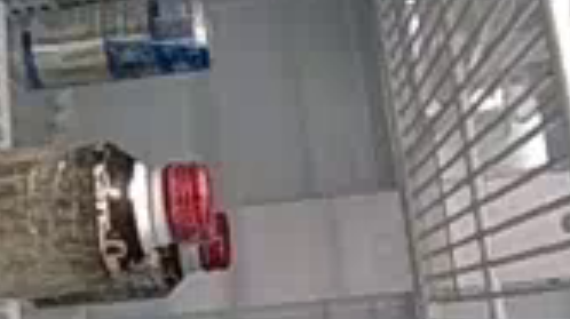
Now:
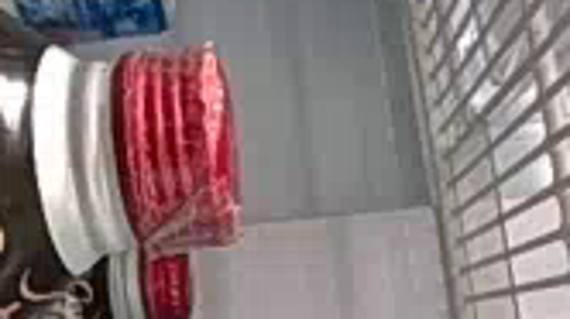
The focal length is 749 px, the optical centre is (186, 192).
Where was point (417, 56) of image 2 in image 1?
[387, 78]
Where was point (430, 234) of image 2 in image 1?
[397, 210]
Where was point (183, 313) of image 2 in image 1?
[225, 262]
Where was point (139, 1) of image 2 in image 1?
[191, 51]
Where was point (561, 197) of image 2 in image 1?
[470, 184]
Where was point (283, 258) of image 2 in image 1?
[288, 229]
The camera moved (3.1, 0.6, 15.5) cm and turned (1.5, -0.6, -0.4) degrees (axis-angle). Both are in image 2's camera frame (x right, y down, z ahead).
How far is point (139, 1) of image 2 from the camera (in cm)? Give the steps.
Same point in image 1: (191, 51)
Lens distortion: small
Corrected for the turn = (191, 51) rotated by (-1.5, 0.6, 0.4) degrees = (200, 71)
Parallax in y = 71 - 1 = 70 px
Pixels from centre = 71 - 192 = -121 px
Depth = (focal length · move down - pixels from centre · move ahead) / parallax = (749 · 0.6 - (-121) · 15.5) / 70 = (449.4 - (-1875.5)) / 70 = 2324.9 / 70 = 33.2 cm
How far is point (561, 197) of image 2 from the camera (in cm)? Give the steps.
Same point in image 1: (470, 184)
Lens distortion: small
Corrected for the turn = (470, 184) rotated by (-1.5, 0.6, 0.4) degrees = (479, 206)
Parallax in x = 479 - 561 = -82 px
Pixels from centre = 479 - 186 = 293 px
Depth = (focal length · move right - pixels from centre · move ahead) / parallax = (749 · 3.1 - 293 · 15.5) / (-82) = (2321.9 - 4541.5) / (-82) = -2219.6 / (-82) = 27.1 cm
